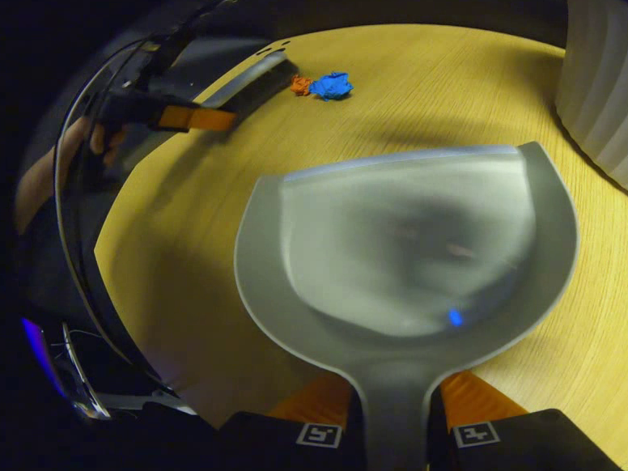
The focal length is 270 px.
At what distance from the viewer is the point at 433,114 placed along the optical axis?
18.1 centimetres

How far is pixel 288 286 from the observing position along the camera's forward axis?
0.549 feet

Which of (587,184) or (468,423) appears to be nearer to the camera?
(468,423)

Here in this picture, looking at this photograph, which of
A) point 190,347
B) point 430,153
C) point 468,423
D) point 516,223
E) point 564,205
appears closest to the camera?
point 468,423

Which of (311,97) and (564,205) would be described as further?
(311,97)

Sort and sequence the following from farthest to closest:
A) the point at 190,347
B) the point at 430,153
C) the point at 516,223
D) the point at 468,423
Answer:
the point at 190,347 > the point at 430,153 > the point at 516,223 > the point at 468,423

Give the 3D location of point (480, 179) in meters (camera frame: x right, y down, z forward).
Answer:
(0.098, -0.041, 0.130)

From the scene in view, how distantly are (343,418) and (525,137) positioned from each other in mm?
232

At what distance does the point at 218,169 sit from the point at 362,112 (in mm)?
172

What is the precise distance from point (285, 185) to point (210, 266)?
0.355 ft

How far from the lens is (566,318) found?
0.273ft

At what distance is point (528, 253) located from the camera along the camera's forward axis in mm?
104

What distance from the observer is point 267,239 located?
0.178 m

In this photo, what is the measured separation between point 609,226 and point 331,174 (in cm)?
20.1

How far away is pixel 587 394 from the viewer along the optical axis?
0.175ft

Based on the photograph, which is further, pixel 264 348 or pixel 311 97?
pixel 311 97

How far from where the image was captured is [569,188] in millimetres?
107

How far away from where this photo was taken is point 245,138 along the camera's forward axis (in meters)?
0.284

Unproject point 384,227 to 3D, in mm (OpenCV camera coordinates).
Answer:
(42, -5, 152)

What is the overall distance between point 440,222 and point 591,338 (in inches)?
4.98

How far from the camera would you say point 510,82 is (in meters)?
0.161

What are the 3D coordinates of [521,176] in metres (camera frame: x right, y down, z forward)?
(0.123, -0.045, 0.117)

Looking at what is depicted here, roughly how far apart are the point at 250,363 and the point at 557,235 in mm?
222
